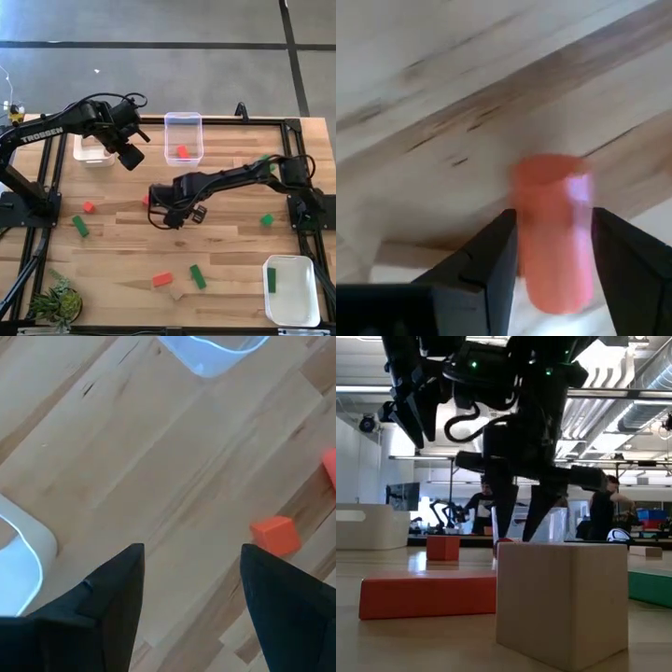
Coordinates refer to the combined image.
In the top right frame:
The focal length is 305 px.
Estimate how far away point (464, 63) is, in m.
0.114
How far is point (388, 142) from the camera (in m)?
0.117
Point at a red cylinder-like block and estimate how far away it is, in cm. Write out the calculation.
Pixel: (550, 245)
Edge pixels: (551, 154), (555, 312)
Apparent size = √((555 − 551)² + (312 − 154)²) = 158 px
Actual size ≈ 6.5 cm
Depth = focal length × actual size / apparent size = 305 × 6.5 / 158 = 12.5 cm
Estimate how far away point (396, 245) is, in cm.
13.1
